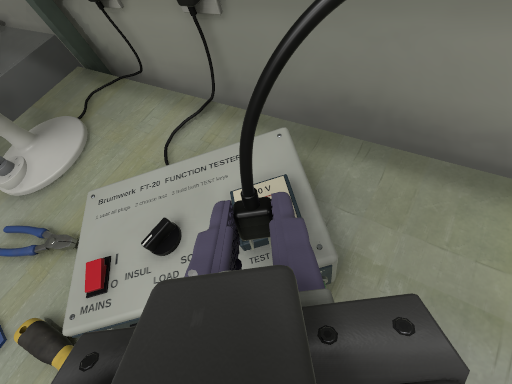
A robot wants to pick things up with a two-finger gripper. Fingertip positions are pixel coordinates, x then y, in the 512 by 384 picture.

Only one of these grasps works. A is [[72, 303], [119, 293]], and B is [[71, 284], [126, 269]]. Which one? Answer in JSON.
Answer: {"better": "B", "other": "slips"}

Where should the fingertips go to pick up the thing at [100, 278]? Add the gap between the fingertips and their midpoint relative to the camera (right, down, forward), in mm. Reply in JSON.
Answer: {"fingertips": [[80, 281], [116, 271]], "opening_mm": 41, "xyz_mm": [-160, 86, 258]}

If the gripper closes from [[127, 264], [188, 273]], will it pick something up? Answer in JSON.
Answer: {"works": false, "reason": "misses"}

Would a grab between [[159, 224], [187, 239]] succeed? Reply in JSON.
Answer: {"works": true}

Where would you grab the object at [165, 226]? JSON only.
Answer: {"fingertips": [[138, 268], [190, 212]]}

